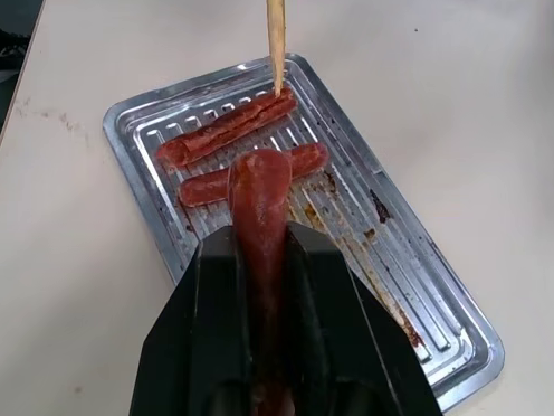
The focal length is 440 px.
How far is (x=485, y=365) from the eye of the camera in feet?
0.76

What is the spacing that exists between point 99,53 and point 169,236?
13.6cm

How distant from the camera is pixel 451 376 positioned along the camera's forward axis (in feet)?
0.74

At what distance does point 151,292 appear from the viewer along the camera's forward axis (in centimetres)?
22.0

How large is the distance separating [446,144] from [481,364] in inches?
5.17

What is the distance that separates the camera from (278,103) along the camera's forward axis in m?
0.26

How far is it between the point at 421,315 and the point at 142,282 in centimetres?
14.7

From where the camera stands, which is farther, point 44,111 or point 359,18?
point 359,18

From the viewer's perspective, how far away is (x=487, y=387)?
9.13 inches

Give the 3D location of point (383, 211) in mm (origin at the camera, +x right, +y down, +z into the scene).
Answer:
(59, 2, 254)

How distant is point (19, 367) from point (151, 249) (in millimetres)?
83

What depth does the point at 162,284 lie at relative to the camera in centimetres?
22.2

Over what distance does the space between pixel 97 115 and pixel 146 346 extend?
22.3cm

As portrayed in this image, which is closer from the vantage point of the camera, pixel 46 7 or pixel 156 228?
pixel 156 228

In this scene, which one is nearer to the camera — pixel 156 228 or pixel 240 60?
pixel 156 228

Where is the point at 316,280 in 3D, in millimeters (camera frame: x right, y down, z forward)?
(6, 11, 71)

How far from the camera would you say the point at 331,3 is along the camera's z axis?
1.049 ft

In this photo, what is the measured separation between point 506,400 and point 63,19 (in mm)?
339

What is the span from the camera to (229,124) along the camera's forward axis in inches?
9.72

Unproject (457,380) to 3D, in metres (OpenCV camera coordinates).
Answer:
(0.088, 0.085, 0.226)

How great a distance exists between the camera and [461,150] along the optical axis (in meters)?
0.29
